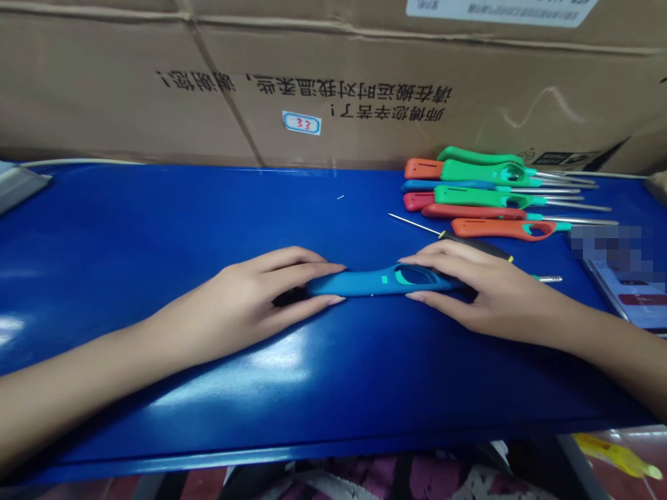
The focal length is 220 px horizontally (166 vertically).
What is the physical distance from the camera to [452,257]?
183mm

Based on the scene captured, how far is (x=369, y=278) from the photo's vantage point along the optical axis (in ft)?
0.689

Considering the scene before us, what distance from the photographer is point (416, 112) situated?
0.245 meters

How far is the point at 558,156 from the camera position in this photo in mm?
292

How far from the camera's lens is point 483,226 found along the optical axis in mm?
244

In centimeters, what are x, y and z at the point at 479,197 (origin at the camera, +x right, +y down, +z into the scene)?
(18.2, -8.6, 25.5)

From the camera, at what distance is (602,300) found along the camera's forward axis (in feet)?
0.669

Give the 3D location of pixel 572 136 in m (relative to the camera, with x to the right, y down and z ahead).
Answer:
(0.320, -0.203, 0.257)

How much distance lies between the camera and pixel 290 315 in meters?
0.183

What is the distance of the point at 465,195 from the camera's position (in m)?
0.253

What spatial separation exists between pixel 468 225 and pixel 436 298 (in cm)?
13.0

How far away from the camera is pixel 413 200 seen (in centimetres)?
27.7

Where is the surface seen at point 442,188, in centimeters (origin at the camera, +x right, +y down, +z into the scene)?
(13.3, -9.9, 25.6)

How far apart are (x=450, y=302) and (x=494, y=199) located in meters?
0.194

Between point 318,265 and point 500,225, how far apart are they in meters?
0.229

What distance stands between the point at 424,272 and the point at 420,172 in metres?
0.185
